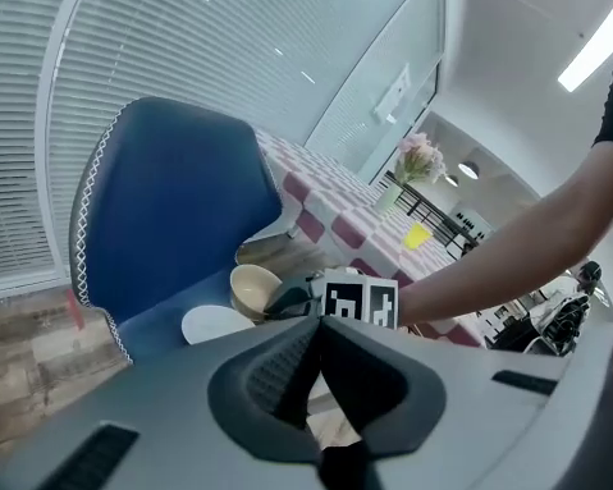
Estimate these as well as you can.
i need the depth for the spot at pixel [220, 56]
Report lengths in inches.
16.7 in
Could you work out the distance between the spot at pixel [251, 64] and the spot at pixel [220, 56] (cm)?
12.5 cm
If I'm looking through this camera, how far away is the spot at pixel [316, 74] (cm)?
71.1 cm
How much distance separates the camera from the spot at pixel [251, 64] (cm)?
50.9 cm
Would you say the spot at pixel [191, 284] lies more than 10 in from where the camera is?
yes
